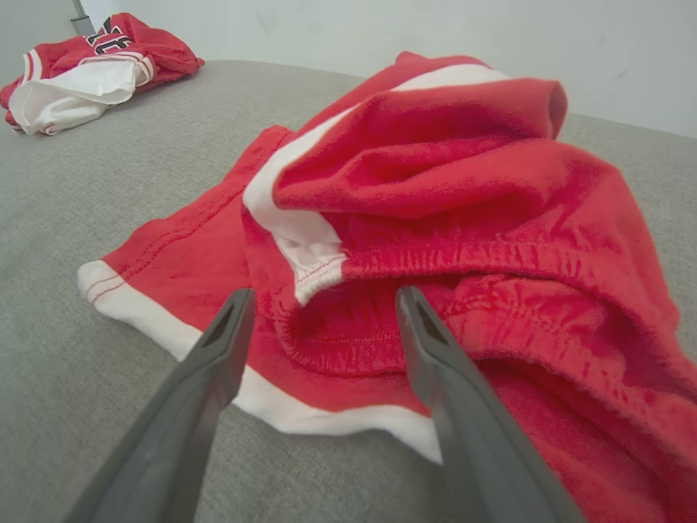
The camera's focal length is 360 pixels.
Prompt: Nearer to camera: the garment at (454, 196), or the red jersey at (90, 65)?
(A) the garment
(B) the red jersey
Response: A

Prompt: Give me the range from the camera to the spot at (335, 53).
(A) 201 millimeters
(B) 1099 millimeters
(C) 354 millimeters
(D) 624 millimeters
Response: D

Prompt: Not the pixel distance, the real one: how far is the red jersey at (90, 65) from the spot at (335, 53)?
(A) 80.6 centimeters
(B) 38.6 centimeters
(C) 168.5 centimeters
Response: B

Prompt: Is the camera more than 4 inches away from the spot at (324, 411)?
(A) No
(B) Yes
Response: B

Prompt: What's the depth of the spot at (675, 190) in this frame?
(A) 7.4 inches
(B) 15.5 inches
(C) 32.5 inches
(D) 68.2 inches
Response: A

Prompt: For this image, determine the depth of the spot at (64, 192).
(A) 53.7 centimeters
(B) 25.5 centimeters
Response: B

